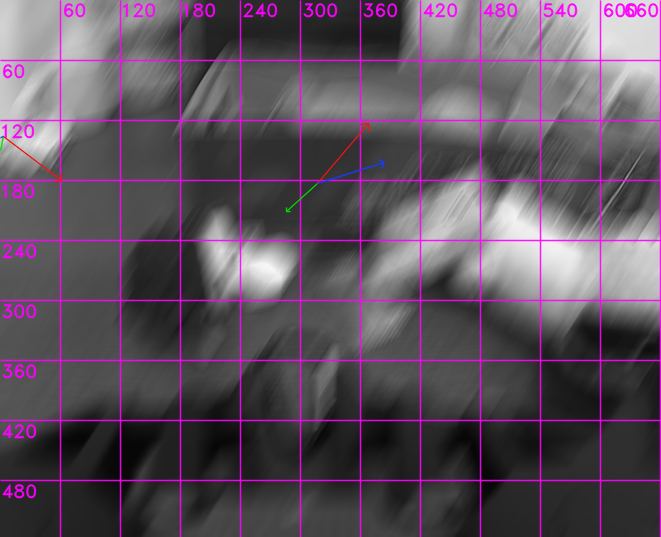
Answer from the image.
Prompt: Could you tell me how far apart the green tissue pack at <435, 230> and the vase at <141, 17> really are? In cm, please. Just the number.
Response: 44.8

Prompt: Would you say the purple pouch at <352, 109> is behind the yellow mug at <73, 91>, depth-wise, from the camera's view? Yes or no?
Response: No

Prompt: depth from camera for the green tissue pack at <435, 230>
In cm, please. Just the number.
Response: 20.5

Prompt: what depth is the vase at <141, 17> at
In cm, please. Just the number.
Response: 42.8

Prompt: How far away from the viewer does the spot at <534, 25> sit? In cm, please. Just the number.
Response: 52.5

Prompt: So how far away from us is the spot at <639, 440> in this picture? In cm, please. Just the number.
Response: 15.3

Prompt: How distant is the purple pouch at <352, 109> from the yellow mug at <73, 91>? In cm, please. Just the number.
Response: 31.2

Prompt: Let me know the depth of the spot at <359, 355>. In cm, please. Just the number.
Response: 19.0

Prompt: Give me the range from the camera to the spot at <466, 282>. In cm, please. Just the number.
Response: 20.8

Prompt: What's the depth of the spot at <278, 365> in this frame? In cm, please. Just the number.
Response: 18.2

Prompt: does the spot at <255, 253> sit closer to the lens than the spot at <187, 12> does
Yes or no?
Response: Yes

